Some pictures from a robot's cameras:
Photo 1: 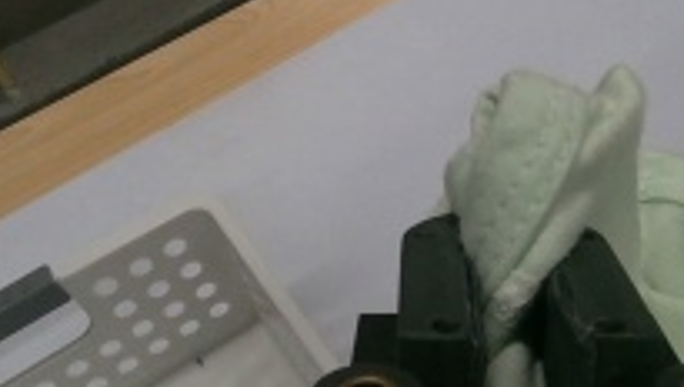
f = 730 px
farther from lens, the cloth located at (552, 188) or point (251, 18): Point (251, 18)
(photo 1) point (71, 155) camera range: 0.466 m
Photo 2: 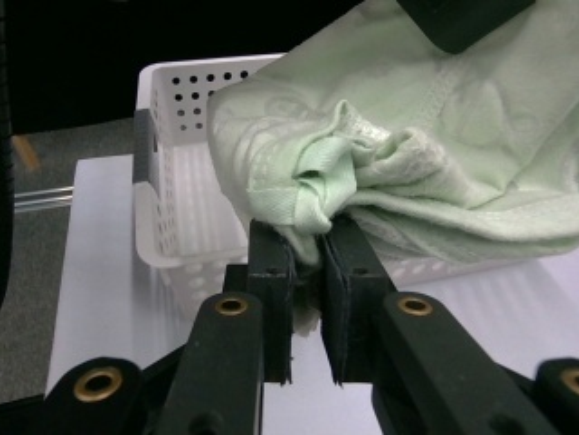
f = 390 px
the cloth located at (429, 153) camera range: 0.088 m
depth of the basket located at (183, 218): 0.318 m
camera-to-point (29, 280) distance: 1.014 m
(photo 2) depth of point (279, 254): 0.085 m
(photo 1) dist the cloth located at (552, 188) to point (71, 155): 0.417 m
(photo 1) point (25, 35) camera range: 1.553 m
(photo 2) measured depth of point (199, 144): 0.381 m
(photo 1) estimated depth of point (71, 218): 0.406 m
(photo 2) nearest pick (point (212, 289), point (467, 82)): Point (467, 82)
